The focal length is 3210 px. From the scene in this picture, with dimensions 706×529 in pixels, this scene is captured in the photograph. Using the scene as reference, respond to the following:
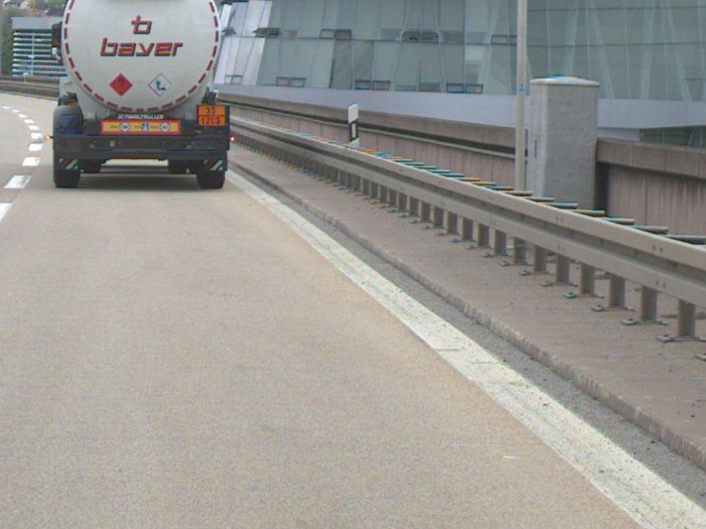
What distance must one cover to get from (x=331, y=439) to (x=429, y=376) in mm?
3126

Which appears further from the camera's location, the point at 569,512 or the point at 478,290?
the point at 478,290

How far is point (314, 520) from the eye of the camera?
11.7 meters

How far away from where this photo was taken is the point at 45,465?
516 inches

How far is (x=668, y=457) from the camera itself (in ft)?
45.3

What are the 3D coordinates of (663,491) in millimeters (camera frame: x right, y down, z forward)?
(1207, 879, 12667)

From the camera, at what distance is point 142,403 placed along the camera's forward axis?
625 inches

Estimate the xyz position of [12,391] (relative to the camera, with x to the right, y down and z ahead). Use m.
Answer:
(-1.73, 0.65, 16.36)

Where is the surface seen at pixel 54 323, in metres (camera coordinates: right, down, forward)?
(-1.95, 0.38, 20.97)

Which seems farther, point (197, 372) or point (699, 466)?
point (197, 372)

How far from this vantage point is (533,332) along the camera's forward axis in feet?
65.7

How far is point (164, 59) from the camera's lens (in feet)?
147

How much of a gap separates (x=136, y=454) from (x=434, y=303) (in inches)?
399

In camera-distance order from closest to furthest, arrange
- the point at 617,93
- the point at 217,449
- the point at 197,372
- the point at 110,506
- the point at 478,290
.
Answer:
the point at 110,506 → the point at 217,449 → the point at 197,372 → the point at 478,290 → the point at 617,93

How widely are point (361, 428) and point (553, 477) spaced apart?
6.43ft

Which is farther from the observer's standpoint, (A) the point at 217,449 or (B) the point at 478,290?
(B) the point at 478,290

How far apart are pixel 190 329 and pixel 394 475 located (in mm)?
7868

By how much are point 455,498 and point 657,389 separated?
13.2 feet

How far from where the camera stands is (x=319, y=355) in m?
18.8

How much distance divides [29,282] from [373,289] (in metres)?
2.70

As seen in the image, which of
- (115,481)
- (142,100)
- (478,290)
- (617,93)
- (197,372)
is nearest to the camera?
(115,481)

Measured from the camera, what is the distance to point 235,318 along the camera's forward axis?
21740mm

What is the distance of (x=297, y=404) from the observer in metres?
15.9
